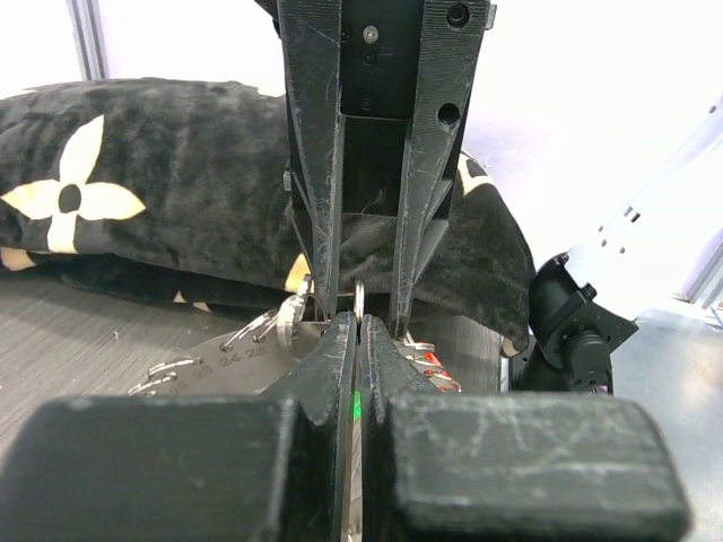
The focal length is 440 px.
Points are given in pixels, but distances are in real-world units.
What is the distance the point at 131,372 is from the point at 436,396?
1.496ft

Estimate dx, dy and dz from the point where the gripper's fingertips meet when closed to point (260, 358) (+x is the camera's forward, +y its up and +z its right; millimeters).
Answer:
(15, -15, -35)

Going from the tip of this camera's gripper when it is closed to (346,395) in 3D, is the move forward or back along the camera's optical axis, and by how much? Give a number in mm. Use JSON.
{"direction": "back", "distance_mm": 66}

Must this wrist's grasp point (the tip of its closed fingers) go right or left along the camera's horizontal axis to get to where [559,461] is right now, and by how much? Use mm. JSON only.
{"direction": "right", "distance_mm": 16}

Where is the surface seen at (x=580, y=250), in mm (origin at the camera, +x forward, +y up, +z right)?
(375, 19, 186)

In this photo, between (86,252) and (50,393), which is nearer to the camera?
(50,393)

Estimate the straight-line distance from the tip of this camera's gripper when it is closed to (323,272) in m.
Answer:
0.023

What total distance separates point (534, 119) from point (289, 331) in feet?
1.879

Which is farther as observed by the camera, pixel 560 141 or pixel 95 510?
pixel 560 141

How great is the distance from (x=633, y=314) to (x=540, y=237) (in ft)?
1.173

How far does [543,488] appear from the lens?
0.100 ft

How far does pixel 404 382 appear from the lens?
3.45 inches

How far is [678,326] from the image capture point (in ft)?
1.988

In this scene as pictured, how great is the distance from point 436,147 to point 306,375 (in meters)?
0.103

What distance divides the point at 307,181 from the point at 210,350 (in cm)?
7.2

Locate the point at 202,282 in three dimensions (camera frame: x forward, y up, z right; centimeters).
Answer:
(44.5, -1.0, -16.0)

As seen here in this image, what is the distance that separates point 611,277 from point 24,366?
52.2 cm

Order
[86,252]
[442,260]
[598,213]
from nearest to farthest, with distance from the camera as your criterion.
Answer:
1. [442,260]
2. [86,252]
3. [598,213]

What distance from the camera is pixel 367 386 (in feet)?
0.279

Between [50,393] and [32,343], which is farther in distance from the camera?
[32,343]

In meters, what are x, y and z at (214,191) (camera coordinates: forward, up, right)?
(0.413, 0.076, -0.138)

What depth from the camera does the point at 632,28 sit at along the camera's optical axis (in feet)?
1.743

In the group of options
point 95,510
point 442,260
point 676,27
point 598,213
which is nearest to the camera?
point 95,510

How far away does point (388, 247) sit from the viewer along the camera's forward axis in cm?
39.7

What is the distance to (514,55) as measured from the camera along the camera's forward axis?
22.65 inches

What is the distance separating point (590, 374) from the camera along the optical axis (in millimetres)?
368

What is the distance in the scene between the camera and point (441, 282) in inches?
14.41
